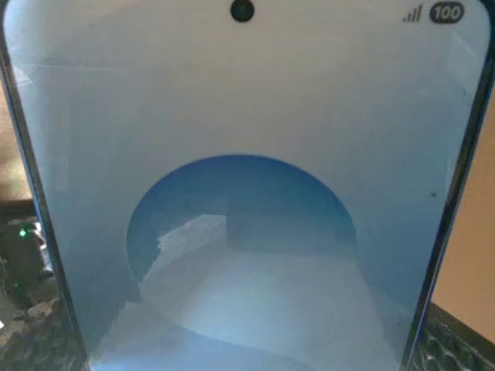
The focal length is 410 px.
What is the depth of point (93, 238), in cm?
7.4
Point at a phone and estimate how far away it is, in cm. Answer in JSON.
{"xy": [248, 103], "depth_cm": 6.3}
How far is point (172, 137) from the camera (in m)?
0.066
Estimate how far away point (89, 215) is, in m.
0.072
